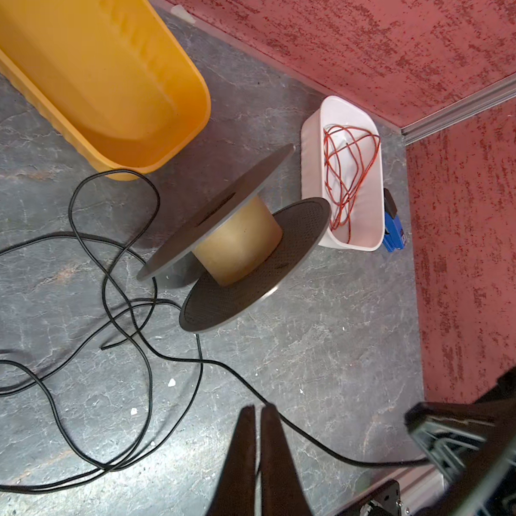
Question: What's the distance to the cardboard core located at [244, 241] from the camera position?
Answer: Approx. 25.1 centimeters

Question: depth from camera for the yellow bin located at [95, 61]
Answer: Approx. 34.4 centimeters

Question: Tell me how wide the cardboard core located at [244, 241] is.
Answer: Approx. 4.8 centimeters

